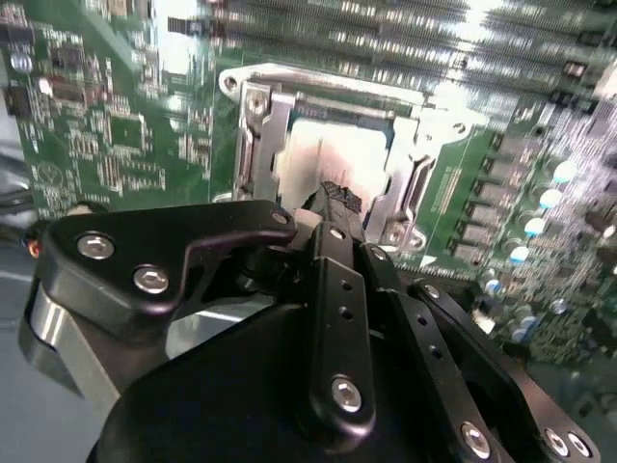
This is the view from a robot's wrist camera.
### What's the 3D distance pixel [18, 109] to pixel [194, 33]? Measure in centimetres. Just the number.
8.8

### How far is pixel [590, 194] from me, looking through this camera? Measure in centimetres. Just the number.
16.4

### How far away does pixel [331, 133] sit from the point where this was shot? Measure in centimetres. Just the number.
15.3

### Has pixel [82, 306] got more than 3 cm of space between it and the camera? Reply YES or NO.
YES

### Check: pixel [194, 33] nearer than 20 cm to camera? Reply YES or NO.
YES

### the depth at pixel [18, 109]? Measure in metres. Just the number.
0.164

